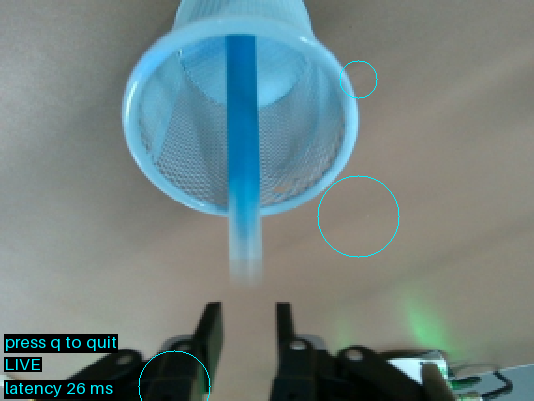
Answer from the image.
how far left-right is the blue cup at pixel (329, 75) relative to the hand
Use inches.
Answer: 1.3 inches to the right
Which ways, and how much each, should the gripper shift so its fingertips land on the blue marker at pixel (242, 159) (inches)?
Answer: 0.0 inches to the left / 3.2 inches up / 0.4 inches back
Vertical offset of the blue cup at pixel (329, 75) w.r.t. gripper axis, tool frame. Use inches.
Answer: 4.3 inches up
